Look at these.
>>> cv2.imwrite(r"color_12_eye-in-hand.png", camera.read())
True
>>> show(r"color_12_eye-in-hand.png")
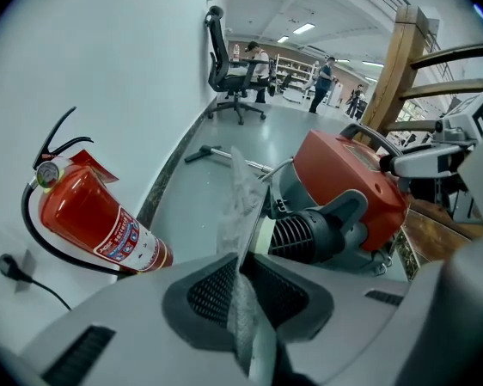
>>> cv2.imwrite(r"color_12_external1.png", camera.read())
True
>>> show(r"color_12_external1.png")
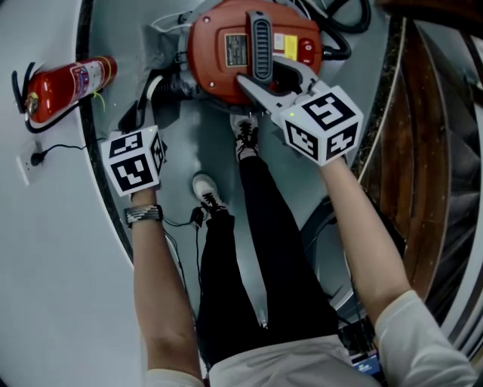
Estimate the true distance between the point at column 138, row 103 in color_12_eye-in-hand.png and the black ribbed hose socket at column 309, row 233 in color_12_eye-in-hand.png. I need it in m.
0.605 m
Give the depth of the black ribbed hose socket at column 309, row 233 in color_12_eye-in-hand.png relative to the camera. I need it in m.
0.109 m
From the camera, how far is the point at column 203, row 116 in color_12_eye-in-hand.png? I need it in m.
1.242 m
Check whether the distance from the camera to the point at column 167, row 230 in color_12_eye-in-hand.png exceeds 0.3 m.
yes
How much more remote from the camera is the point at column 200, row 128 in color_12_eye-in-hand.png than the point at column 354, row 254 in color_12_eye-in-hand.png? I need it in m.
1.011 m
